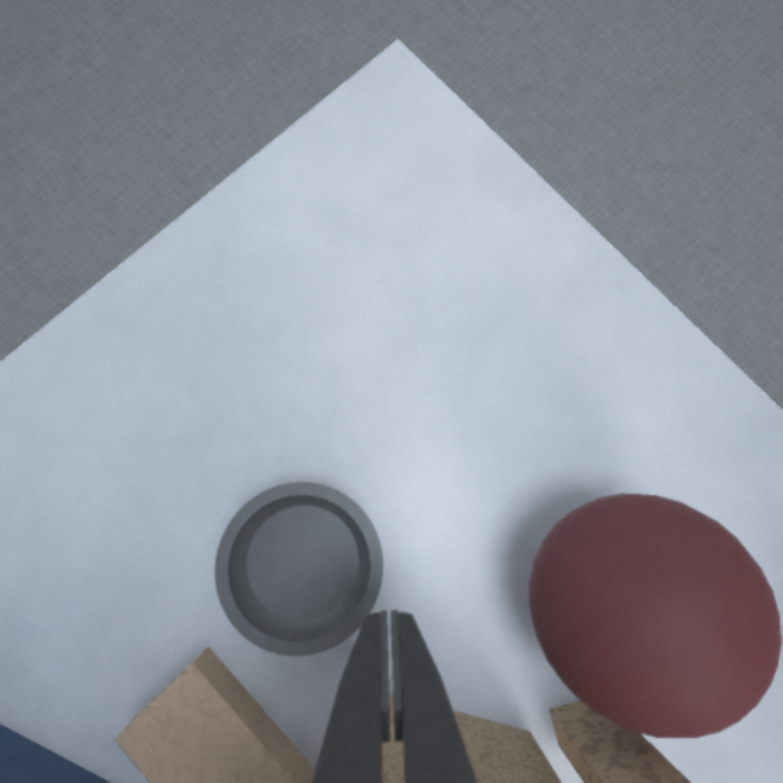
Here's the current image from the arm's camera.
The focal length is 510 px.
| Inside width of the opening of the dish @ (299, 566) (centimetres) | 4.8 |
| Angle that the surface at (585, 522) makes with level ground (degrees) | 78 |
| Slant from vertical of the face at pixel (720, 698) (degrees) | 67 |
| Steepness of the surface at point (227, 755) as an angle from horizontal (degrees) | 0 |
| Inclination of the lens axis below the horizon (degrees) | 81 |
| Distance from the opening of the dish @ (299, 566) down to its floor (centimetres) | 0.9 |
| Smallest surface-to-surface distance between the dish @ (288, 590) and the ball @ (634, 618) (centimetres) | 4.8 |
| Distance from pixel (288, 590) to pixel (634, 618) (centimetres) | 11.0 |
